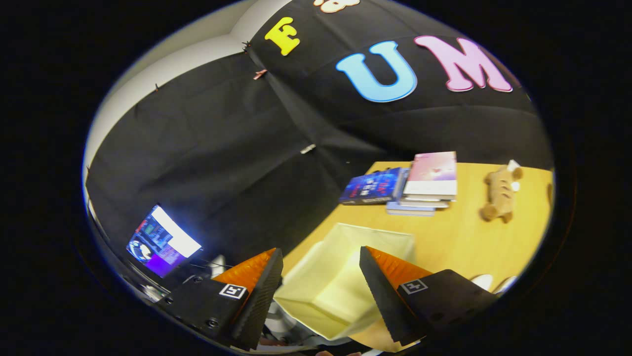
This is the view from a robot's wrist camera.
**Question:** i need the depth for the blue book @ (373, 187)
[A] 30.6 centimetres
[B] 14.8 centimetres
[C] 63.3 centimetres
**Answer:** C

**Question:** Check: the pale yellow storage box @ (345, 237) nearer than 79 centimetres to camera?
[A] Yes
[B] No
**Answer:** A

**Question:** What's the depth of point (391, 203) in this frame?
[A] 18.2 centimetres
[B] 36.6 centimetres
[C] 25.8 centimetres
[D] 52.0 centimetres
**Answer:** D

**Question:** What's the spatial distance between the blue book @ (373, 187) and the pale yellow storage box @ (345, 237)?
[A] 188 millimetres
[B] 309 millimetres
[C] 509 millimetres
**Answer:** B

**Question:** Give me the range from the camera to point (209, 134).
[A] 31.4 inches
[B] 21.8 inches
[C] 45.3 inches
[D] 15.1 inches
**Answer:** A

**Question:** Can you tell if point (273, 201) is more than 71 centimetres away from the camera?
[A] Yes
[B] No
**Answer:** A

